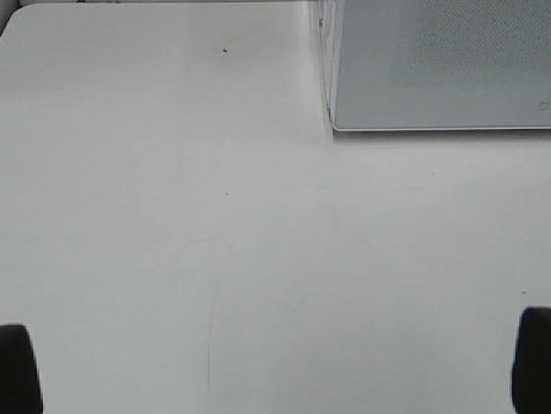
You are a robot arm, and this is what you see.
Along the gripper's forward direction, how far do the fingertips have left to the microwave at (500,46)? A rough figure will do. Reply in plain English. For the fingertips to be even with the microwave at (500,46), the arm must advance 39cm.
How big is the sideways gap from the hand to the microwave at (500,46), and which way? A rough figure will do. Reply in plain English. Seen from the wrist camera, the microwave at (500,46) is offset from the fingertips by 18cm right.
